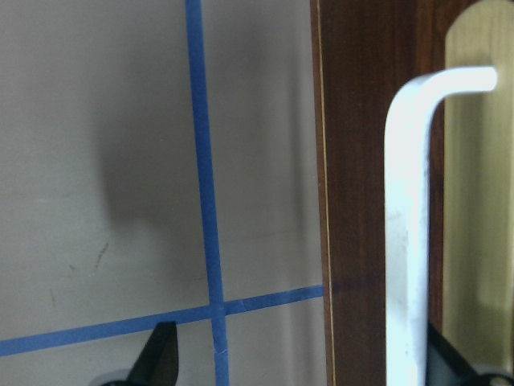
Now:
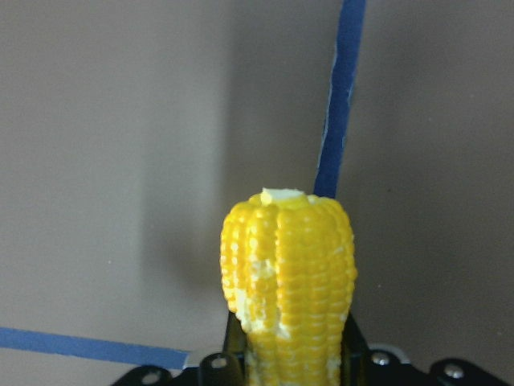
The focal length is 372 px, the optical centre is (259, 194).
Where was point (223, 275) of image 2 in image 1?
out of view
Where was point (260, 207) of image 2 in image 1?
out of view
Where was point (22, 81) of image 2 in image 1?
out of view
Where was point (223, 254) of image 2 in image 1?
out of view
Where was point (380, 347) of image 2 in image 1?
on the gripper
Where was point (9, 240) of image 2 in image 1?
out of view
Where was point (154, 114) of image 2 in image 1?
out of view
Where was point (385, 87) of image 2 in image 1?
out of view
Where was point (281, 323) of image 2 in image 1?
out of view
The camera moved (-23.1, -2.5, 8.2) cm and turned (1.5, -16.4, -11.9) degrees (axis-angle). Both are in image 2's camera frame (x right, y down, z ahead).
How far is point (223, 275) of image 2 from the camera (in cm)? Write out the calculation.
Match in image 1: out of view, so can't triangulate
Depth ≈ 13.2 cm
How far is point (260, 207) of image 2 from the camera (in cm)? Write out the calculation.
Match in image 1: out of view, so can't triangulate
Depth ≈ 12.6 cm
